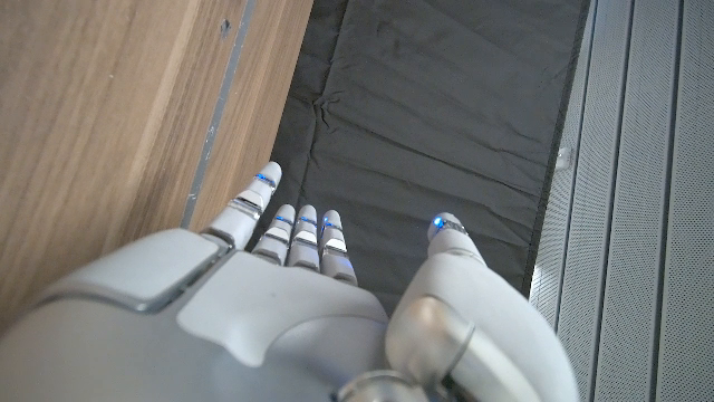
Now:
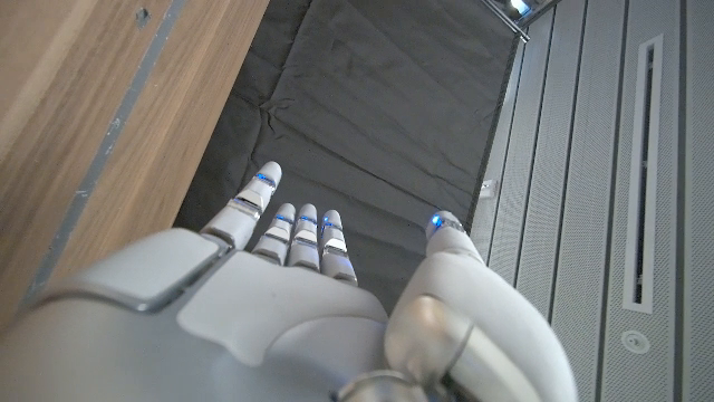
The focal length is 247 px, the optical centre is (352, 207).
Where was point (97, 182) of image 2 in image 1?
[201, 186]
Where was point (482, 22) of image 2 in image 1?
out of view
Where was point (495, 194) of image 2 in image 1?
[571, 164]
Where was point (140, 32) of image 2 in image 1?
[224, 44]
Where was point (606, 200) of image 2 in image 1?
out of view
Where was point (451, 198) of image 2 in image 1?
[520, 172]
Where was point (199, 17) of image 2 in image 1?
[263, 22]
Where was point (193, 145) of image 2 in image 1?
[263, 147]
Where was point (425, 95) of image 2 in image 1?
[482, 62]
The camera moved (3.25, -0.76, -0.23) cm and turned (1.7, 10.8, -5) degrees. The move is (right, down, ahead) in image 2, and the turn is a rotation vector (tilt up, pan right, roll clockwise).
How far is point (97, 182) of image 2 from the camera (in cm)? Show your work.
In image 1: (201, 186)
Lens distortion: small
Corrected for the turn = (201, 186) rotated by (-1.7, -10.8, 5) degrees = (131, 174)
Parallax in x = 131 - 97 = 34 px
Pixels from centre = 131 - 352 = -221 px
Depth = (focal length · move right - pixels from centre · move ahead) / parallax = (247 · 3.25 - (-221) · (-0.23)) / 34 = (802.75 - 50.83) / 34 = 751.92 / 34 = 22.1 cm
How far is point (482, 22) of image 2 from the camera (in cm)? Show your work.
In image 1: out of view, so can't triangulate
Estimated depth ≈ 90.6 cm
